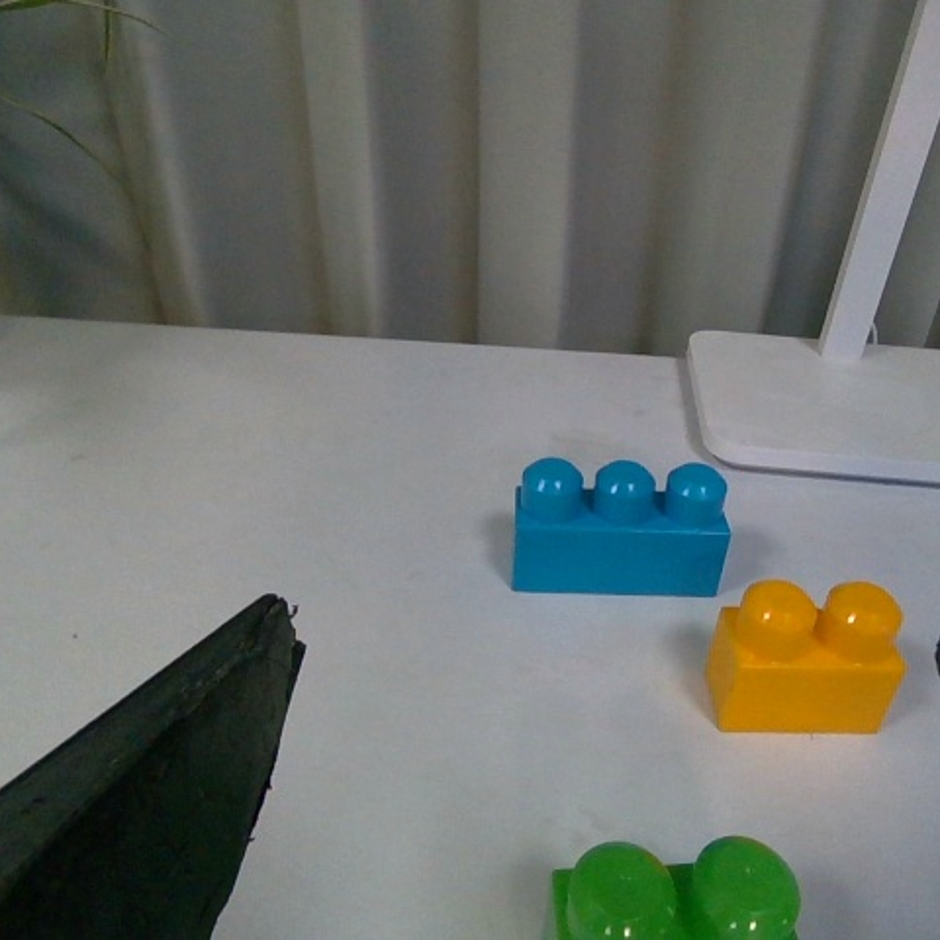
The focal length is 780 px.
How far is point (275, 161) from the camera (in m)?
0.603
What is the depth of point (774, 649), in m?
0.281
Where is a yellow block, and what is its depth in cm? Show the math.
Pixel: (792, 666)
Opposite edges: (709, 657), (899, 657)
Apparent size = 899 - 709 = 190 px
True size ≈ 6.9 cm
Depth = focal length × true size / apparent size = 780 × 6.9 / 190 = 28.3 cm
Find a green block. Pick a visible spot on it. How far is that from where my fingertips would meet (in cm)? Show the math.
Where the fingertips would meet: pixel (614, 623), depth ≈ 10.2 cm
Green block: pixel (739, 892), depth ≈ 19.5 cm
Forward = object depth - fingertip depth = 19.5 - 10.2 = 9.3 cm
Right of the fingertips ≈ 4.1 cm
Down from the fingertips ≈ 8.5 cm
Straight-line distance = √(forward² + right² + down²) = √(9.3² + 4.1² + 8.5²) = 13.2 cm
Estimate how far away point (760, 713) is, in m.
0.297
